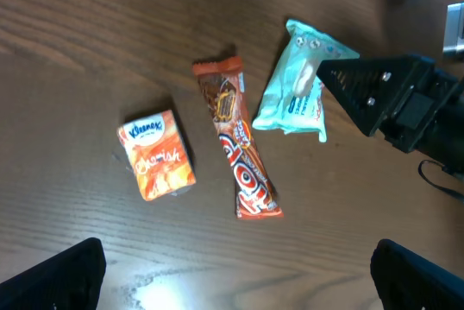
In the left-right direction, the packet @ (291,108) is displaced from the claw by 5.5 centimeters right.
The remaining forward travel before the fingers are even with the packet @ (291,108) is 20.7 centimeters.
